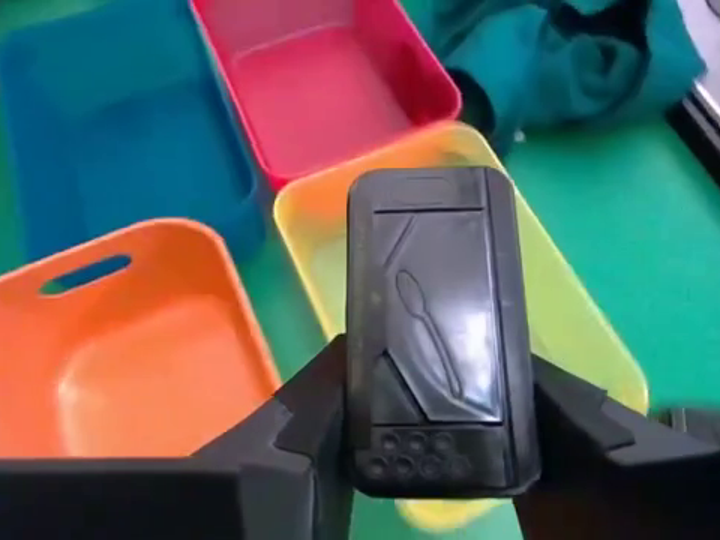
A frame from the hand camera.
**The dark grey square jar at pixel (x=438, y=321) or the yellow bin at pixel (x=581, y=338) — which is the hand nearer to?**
the dark grey square jar

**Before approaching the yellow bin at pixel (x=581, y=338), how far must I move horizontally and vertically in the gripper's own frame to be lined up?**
9.7 cm to the right / 6.8 cm down

